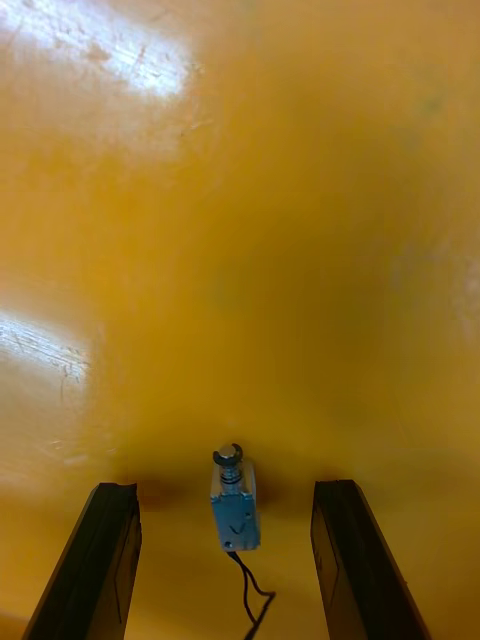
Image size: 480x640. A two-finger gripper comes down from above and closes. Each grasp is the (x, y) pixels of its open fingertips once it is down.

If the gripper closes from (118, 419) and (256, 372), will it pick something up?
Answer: No

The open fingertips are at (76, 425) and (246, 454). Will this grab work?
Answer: No

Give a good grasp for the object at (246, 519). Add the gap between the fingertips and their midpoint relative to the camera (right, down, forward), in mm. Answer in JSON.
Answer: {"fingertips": [[170, 495], [300, 483]], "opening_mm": 33, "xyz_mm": [1, 46, 99]}

